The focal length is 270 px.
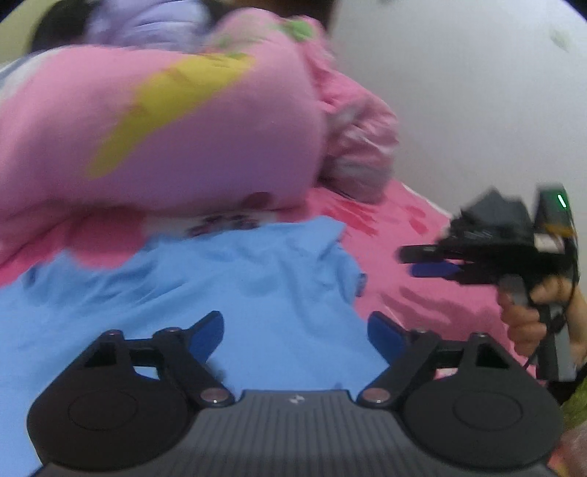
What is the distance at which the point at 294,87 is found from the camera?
0.277 m

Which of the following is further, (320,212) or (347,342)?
(320,212)

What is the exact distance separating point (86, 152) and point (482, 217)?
0.573 meters

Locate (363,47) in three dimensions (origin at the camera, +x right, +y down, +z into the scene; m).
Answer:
(0.399, -1.201, 1.252)

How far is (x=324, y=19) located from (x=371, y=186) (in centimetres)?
167.2

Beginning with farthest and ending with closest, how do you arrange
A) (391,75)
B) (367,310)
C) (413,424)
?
1. (391,75)
2. (367,310)
3. (413,424)

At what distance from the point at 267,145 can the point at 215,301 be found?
6.98 inches

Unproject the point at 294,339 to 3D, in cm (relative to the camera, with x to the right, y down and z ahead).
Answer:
(-0.1, 7.7, 22.8)

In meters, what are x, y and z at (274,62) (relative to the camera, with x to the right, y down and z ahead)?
(-0.023, -0.209, 0.252)

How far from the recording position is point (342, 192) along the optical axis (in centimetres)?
50.1

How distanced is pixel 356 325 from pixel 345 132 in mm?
330

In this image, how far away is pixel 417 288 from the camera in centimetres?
32.8

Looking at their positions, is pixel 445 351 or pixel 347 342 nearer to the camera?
pixel 445 351

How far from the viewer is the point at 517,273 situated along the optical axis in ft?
0.566

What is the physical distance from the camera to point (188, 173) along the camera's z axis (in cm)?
26.8

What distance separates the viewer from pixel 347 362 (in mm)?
217

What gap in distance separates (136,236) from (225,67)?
0.212 metres

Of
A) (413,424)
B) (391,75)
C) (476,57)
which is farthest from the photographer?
(391,75)

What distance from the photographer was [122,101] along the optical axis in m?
0.181

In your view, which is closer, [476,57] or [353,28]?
[476,57]

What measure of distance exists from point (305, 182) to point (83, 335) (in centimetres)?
33.7

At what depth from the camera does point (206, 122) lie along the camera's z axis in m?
0.230

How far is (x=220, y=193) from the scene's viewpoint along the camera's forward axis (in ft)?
1.039
